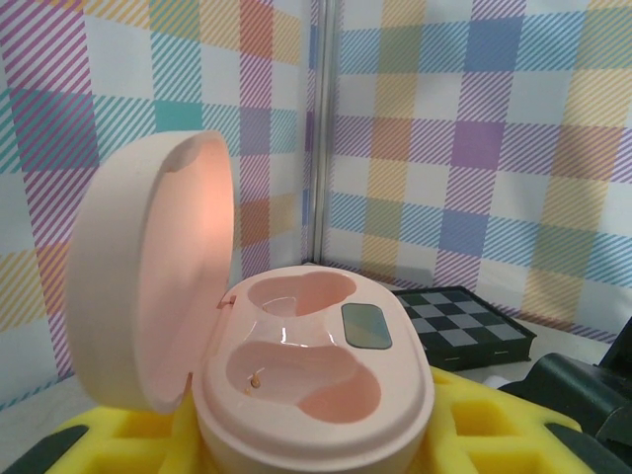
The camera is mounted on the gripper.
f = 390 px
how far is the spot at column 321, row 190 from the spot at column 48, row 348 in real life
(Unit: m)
0.623 meters

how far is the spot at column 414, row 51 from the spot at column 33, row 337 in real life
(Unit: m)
0.793 meters

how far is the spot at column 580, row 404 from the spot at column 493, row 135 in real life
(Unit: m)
0.671 meters

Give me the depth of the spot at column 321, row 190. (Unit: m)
It's roughly 0.927 meters from the lens.

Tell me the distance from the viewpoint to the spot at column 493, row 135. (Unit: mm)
It's about 727 millimeters away.

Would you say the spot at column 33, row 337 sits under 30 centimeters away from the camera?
Nope.

